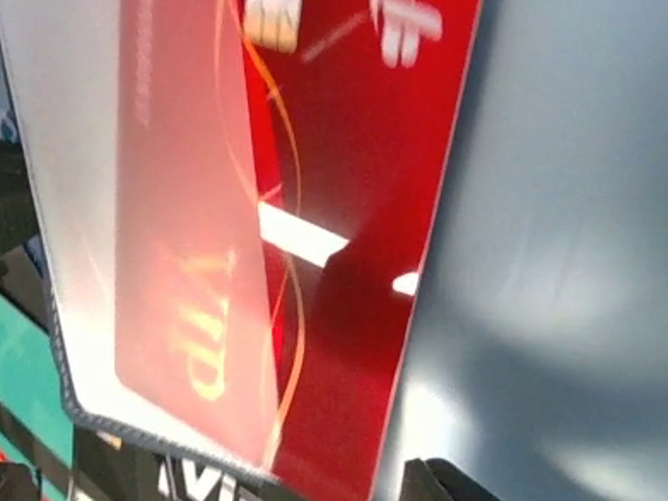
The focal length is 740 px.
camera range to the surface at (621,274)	10 centimetres
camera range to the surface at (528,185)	10 centimetres
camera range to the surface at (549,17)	9 centimetres
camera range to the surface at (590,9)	9 centimetres
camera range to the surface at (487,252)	11 centimetres
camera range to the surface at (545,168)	10 centimetres
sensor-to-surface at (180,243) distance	12 centimetres
